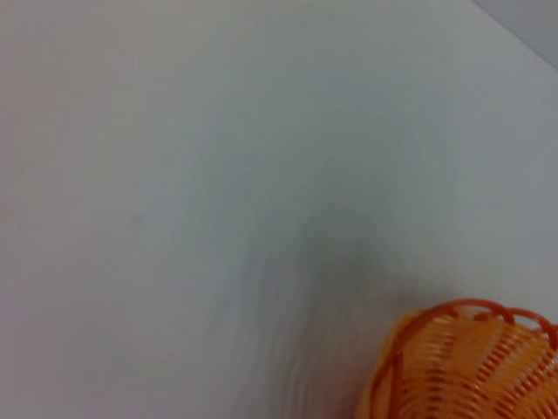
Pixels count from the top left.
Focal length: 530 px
[INFO] foreground pick, the point at (525, 294) vs the point at (61, 244): the point at (61, 244)
[INFO] shallower of the point at (376, 89) and the point at (315, 359): the point at (315, 359)
[INFO] more remote of the point at (470, 217) and the point at (155, 247): the point at (470, 217)
[INFO] 3D dist the point at (315, 359) to the point at (61, 244): 10.4 cm
[INFO] the point at (429, 255) depth estimate: 26.4 cm
[INFO] spatial distance the point at (470, 217) to the point at (429, 255): 4.5 cm
